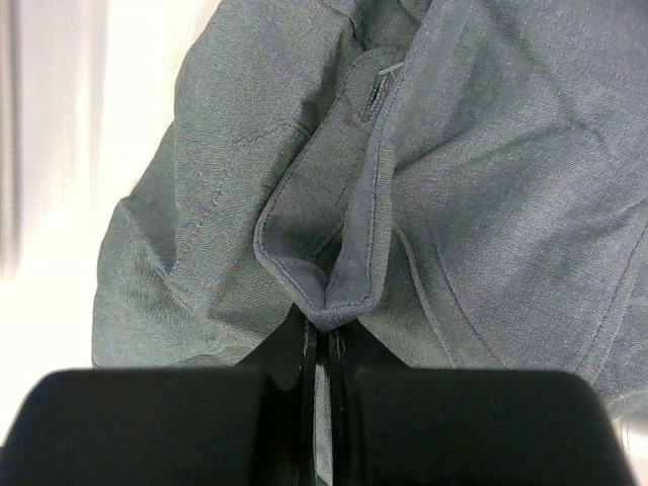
closest to lens, the spot at x=385, y=174 or the spot at x=367, y=443 - The spot at x=367, y=443.
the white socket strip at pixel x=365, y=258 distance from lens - No white socket strip in view.
pixel of the grey shirt - x=486, y=203
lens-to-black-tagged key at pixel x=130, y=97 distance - Not in frame.
sensor-to-spot at x=561, y=292 distance - 15.3 centimeters.
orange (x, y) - Not in this picture.
